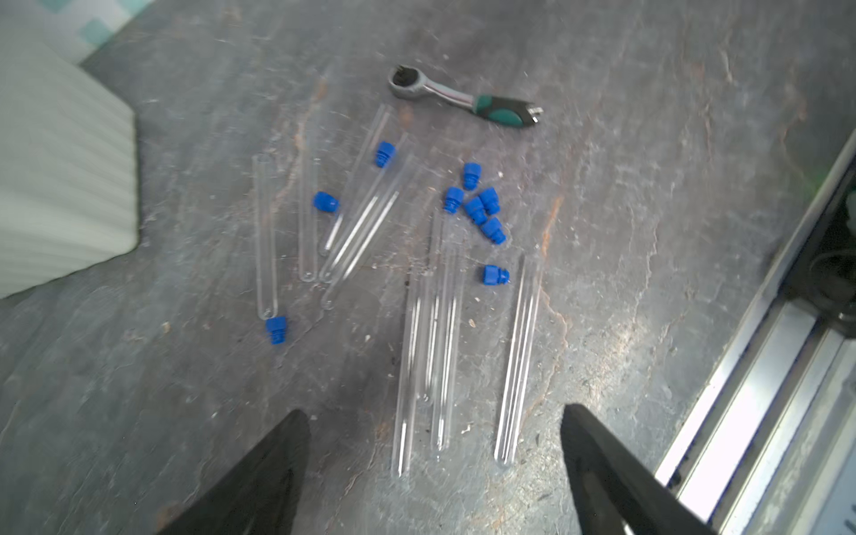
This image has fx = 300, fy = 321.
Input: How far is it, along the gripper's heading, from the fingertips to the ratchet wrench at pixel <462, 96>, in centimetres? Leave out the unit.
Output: 26.7
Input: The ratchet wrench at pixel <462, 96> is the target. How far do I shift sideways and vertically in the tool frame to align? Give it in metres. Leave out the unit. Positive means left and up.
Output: (-0.030, 0.089)
